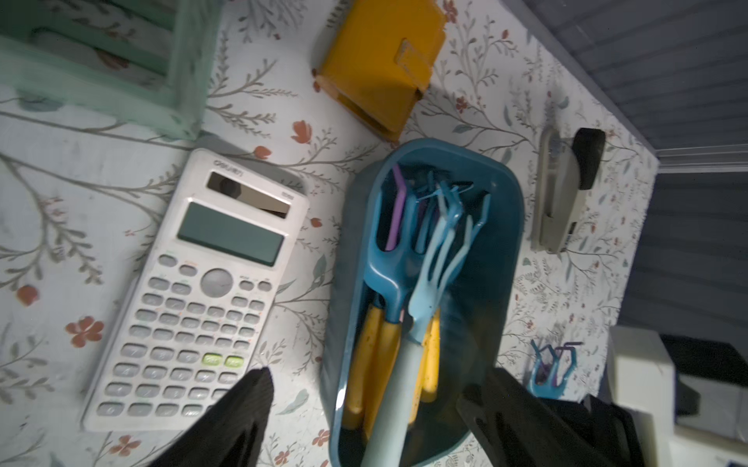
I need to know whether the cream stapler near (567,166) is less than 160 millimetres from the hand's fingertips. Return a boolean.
False
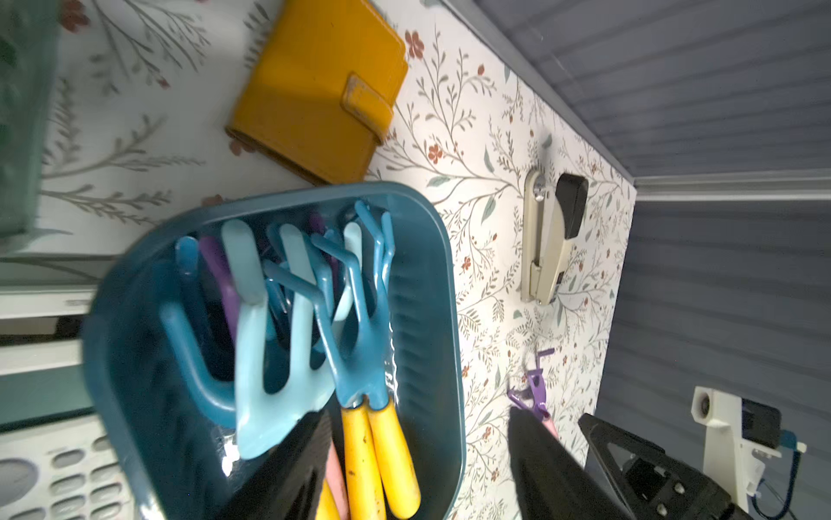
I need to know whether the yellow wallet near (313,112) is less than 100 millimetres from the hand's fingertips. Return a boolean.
False
